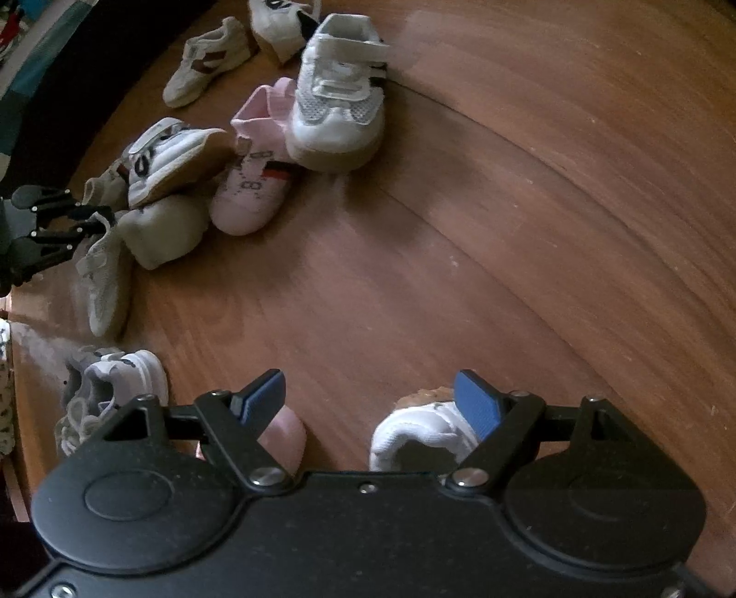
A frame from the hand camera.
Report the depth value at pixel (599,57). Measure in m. 0.205 metres
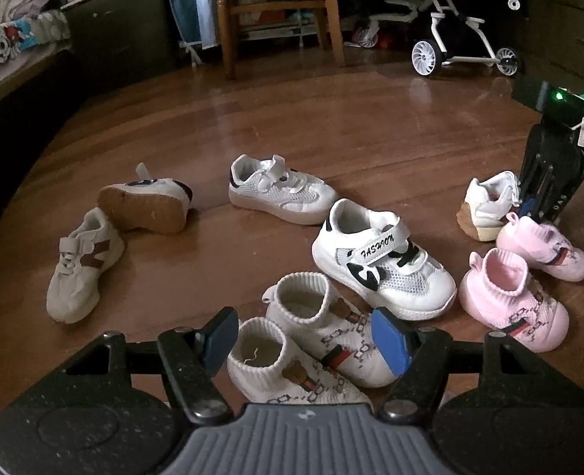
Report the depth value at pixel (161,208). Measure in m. 0.419 metres
